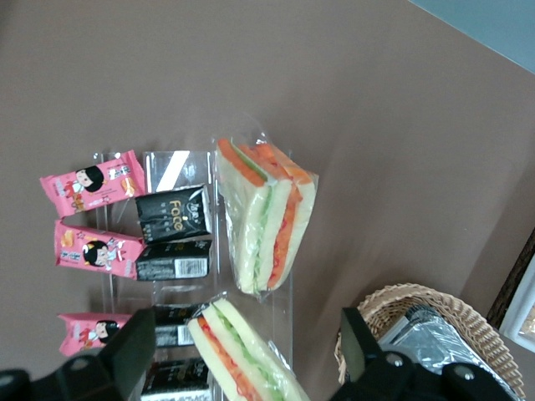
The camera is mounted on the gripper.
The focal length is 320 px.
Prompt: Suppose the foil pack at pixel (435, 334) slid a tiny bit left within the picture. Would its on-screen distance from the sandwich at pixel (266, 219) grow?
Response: no

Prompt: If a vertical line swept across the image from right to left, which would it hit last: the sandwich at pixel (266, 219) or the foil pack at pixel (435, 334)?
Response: the sandwich

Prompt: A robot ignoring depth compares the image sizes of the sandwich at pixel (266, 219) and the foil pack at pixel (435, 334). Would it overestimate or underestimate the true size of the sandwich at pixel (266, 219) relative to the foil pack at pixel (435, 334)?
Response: overestimate

